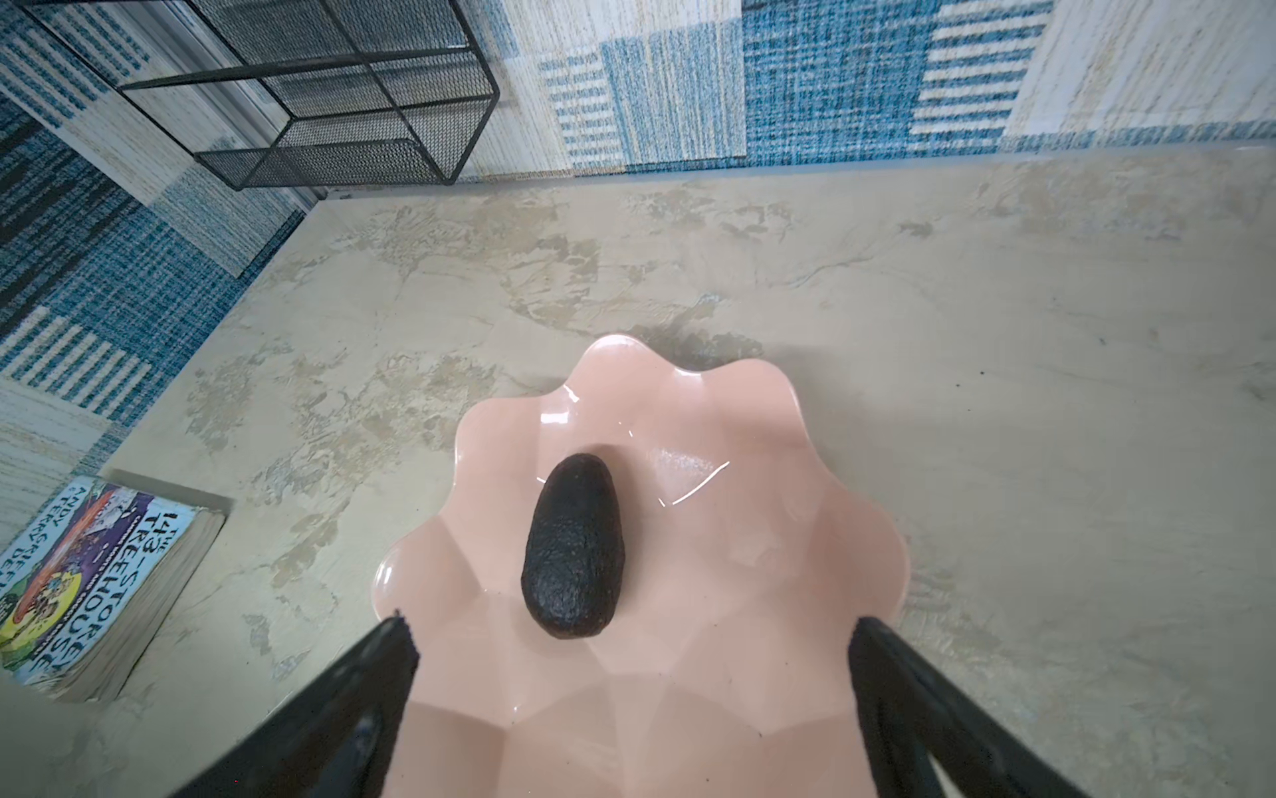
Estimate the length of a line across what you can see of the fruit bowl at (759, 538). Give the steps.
Actual size ≈ 25.8 cm
Opposite edges: (379, 566), (908, 566)
Apparent size = 908 − 379 = 529 px
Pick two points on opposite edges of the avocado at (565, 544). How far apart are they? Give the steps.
Actual size ≈ 5.2 cm
Opposite edges: (527, 539), (624, 553)
Apparent size = √((624 − 527)² + (553 − 539)²) = 98 px
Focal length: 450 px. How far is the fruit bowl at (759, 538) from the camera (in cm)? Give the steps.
Depth = focal length × actual size / apparent size = 450 × 25.8 / 529 = 21.9 cm
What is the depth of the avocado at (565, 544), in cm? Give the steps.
Depth = focal length × actual size / apparent size = 450 × 5.2 / 98 = 23.9 cm
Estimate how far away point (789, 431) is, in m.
0.230
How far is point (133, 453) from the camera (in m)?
0.459
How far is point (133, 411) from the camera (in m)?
0.533
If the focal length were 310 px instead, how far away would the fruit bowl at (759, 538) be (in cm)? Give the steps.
Depth = focal length × actual size / apparent size = 310 × 25.8 / 529 = 15.1 cm
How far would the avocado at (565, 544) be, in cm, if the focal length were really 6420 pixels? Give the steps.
Depth = focal length × actual size / apparent size = 6420 × 5.2 / 98 = 340.7 cm
